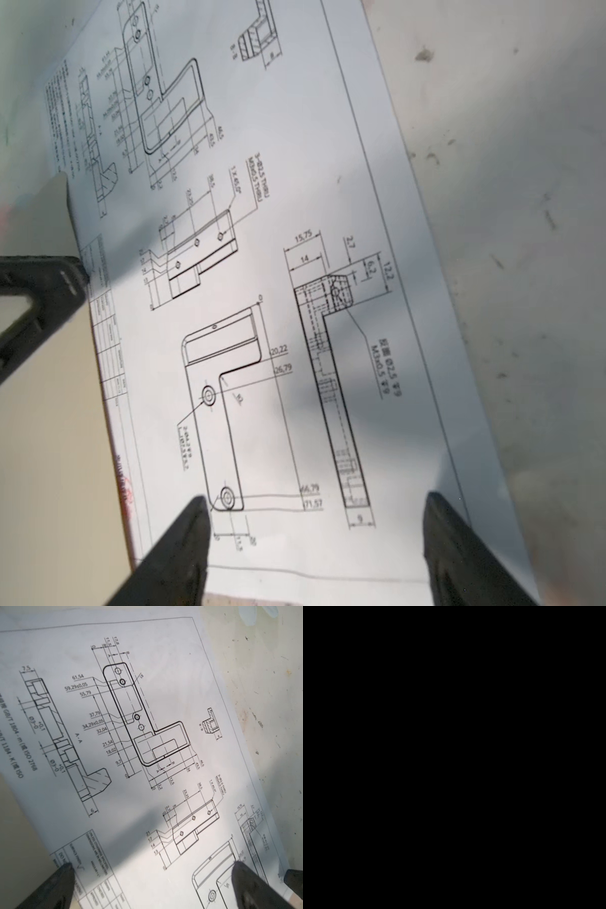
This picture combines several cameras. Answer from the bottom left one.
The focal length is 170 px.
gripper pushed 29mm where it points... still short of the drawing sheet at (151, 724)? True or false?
True.
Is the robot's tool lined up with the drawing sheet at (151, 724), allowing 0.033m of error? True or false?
False.
